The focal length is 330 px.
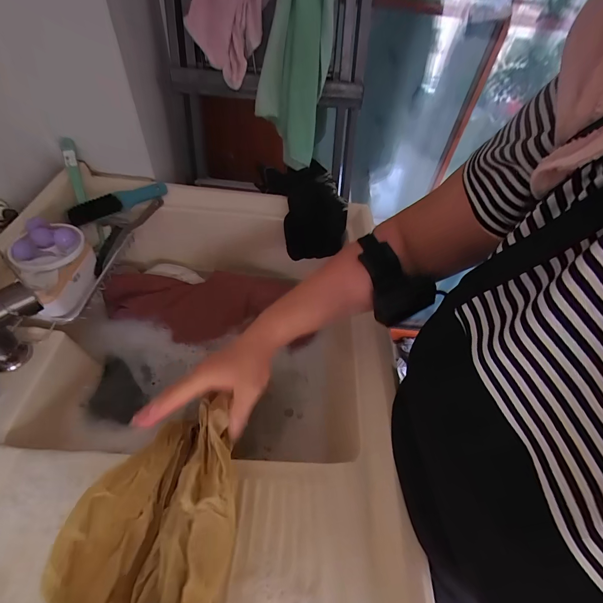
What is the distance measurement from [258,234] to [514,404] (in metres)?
0.538

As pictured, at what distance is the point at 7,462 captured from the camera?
14.11 inches

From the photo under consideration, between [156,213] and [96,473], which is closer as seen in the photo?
[96,473]

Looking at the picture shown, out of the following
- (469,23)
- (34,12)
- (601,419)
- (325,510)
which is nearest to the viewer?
(601,419)

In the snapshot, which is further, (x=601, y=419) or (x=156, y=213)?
(x=156, y=213)

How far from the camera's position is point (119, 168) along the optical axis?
920mm

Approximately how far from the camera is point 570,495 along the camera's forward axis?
0.165 meters

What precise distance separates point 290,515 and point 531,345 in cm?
28.4

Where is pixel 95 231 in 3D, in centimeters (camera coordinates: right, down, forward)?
(-36.6, -12.5, 58.9)

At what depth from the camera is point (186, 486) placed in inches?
11.97

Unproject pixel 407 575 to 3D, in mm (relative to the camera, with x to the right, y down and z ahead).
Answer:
(97, 250, 303)

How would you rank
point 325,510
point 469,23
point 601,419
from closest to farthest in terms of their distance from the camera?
point 601,419
point 325,510
point 469,23

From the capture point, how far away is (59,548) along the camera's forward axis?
273mm

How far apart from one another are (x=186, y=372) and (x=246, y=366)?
0.907ft

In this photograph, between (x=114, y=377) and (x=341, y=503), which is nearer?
(x=341, y=503)

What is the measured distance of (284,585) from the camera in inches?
12.09

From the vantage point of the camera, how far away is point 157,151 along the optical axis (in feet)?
2.828

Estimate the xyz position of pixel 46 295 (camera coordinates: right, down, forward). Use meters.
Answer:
(-0.343, -0.008, 0.447)

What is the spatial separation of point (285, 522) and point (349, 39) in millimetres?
725

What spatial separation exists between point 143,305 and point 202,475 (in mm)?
378

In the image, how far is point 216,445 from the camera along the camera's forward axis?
335mm

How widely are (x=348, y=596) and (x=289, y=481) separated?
0.108 m

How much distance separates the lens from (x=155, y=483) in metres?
0.325
